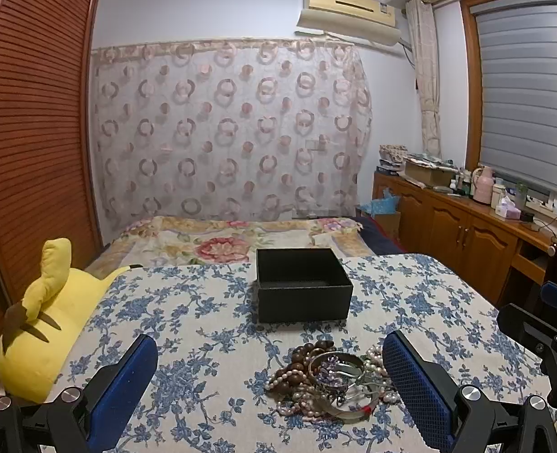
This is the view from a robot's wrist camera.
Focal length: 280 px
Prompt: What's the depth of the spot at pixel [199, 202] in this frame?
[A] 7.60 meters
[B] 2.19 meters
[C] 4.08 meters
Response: B

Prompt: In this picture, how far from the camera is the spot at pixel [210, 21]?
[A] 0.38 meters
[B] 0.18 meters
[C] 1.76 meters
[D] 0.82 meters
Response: C

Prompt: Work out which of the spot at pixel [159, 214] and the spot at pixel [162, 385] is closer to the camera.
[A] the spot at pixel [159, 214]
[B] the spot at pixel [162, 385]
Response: B

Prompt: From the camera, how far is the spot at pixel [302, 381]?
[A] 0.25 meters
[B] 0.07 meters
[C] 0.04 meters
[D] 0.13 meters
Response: A

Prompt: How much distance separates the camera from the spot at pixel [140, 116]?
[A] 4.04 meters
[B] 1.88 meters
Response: B

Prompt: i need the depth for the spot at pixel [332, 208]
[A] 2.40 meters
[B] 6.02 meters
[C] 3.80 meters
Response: A

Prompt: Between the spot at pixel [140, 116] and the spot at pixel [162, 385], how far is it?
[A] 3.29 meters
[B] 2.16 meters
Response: B

